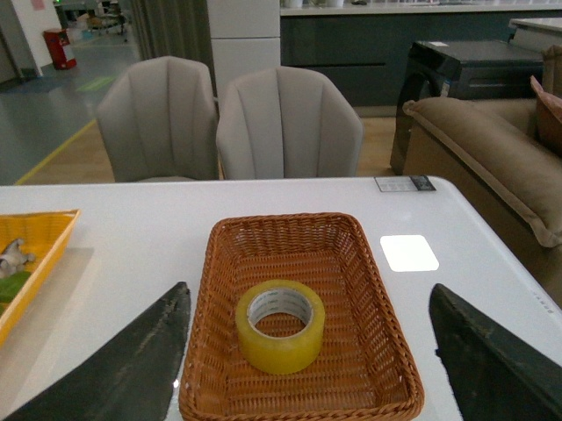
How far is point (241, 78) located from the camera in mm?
1128

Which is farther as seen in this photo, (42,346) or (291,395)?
(42,346)

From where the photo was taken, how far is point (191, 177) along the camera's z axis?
1.44 meters

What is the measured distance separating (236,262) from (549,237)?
813 millimetres

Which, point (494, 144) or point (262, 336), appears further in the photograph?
point (494, 144)

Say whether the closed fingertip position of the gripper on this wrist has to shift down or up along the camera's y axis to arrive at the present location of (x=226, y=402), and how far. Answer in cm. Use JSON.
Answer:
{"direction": "down", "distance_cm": 19.3}

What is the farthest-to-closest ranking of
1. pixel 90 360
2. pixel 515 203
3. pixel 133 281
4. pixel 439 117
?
1. pixel 439 117
2. pixel 515 203
3. pixel 133 281
4. pixel 90 360

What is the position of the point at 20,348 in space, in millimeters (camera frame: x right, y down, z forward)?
(-355, 183, 472)

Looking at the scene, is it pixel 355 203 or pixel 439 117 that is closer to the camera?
pixel 355 203

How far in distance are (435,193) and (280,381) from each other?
0.60m

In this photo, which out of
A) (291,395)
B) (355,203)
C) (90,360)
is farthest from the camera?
(355,203)

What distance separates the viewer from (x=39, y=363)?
0.45m

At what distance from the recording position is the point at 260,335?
40.9 centimetres

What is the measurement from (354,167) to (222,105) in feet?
1.52

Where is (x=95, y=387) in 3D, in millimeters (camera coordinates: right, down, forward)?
(-33, 31, 61)

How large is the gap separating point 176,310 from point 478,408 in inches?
2.89

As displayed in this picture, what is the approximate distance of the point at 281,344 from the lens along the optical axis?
0.40 metres

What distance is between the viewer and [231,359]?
0.45 m

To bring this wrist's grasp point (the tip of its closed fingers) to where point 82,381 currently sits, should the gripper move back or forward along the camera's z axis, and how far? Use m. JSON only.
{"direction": "back", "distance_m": 0.038}

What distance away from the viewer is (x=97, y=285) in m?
0.57

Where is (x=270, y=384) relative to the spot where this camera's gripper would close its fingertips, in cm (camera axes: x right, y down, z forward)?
(-2.0, 18.2, 31.6)

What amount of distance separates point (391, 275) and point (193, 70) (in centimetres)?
105.3

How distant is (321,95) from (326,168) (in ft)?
0.79

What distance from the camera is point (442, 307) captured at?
92mm

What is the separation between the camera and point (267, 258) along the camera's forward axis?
1.980 feet

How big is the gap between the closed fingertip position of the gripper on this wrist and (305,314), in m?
0.39

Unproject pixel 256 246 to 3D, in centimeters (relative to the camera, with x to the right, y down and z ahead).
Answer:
(-4.2, 5.5, 60.7)
